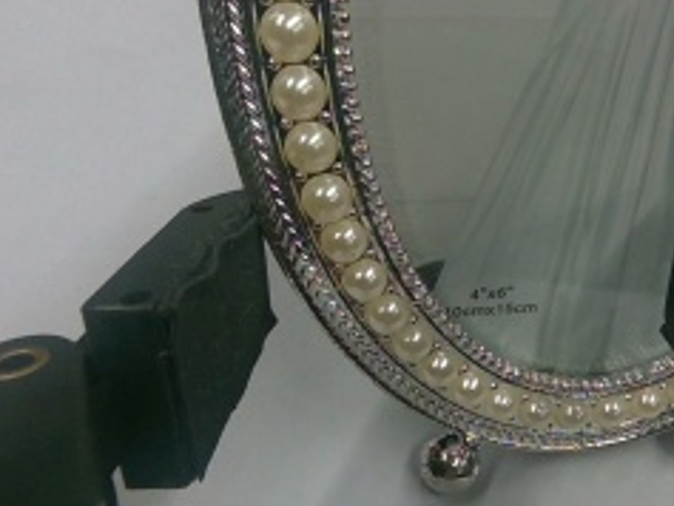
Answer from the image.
What distance is the spot at (305, 29) from the camera at (centimetres)? Leave out the unit.
8.0
What distance is the spot at (325, 220) from the camera at (centimetres)? Leave out the unit.
8.7
What distance is the spot at (194, 126) from the camera at (centimetres)? Leave out the unit.
20.0
What distance is the spot at (570, 439) from the camera at (centimetres)? Leave out the unit.
10.8
What distance is the spot at (263, 120) from the camera at (centimetres)? Leave out the unit.
8.3
